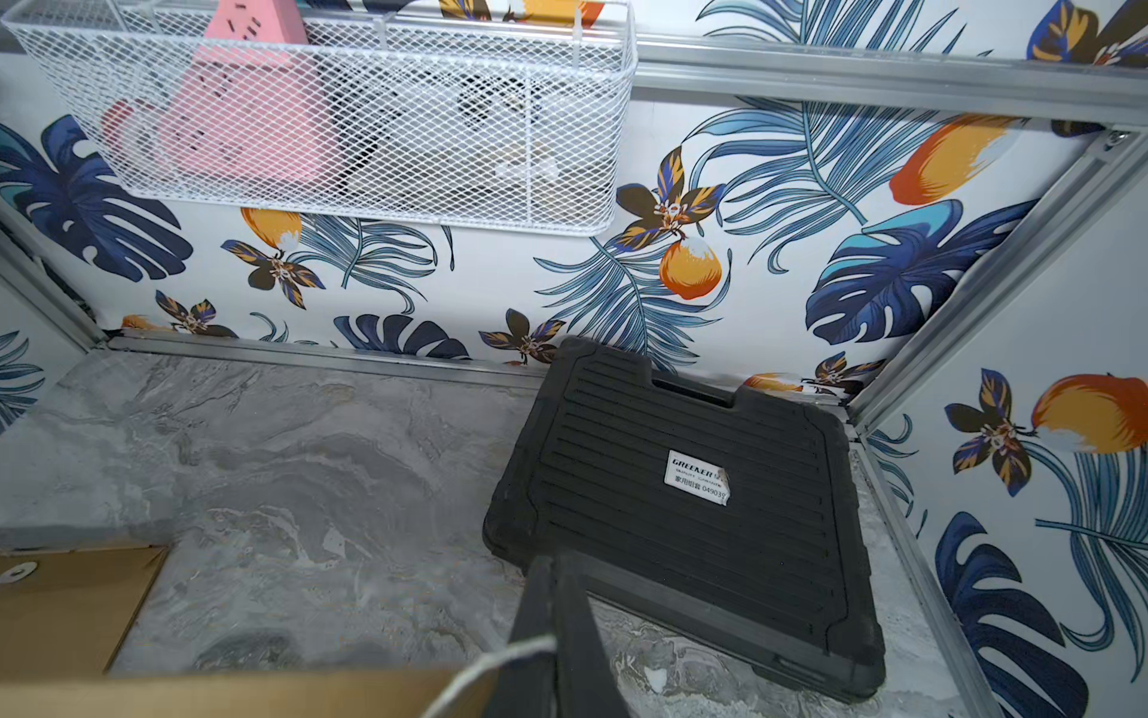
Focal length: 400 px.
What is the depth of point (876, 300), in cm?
50.5
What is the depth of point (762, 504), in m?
0.429
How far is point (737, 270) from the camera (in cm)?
49.0
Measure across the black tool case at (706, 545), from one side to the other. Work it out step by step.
True size: about 29.6 cm
Edges: (670, 627), (773, 396)
Apparent size = sqrt((773 - 670)^2 + (627 - 396)^2) = 253 px
